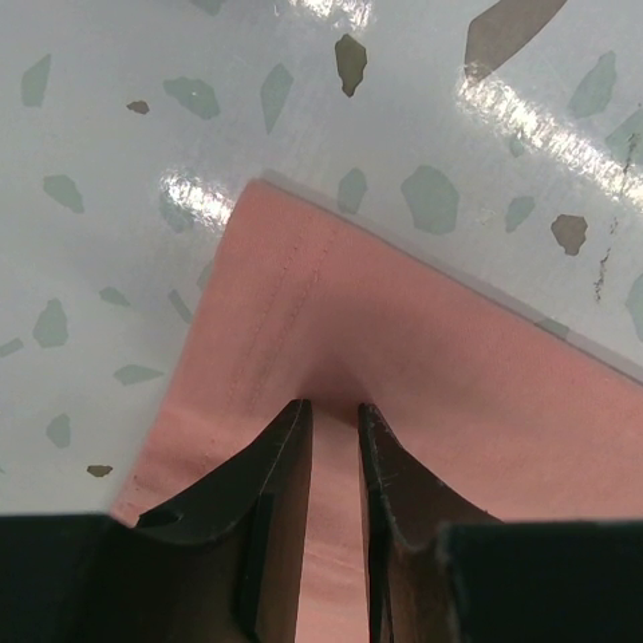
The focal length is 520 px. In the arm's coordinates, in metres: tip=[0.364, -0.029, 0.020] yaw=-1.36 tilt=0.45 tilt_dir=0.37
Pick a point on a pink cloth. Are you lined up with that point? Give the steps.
Pink cloth: pixel (314, 311)
Spot straight below the gripper: (336, 397)
Gap right in the picture ~ -0.005 m
Gap up in the picture ~ 0.028 m
Picture right, in the arm's axes = (cos(yaw), sin(yaw)) = (cos(-1.36), sin(-1.36)) = (0.209, -0.978)
Picture up, in the arm's axes = (-sin(yaw), cos(yaw)) = (0.978, 0.209)
Move = gap right * picture right + gap up * picture up = -0.005 * (0.209, -0.978) + 0.028 * (0.978, 0.209) = (0.026, 0.011) m
New position = tip + move = (0.364, -0.029) + (0.026, 0.011) = (0.390, -0.018) m
Length of the move = sqrt(0.026**2 + 0.011**2) = 0.028 m
Lined up (within 0.02 m)? 0.028 >= 0.02, so no
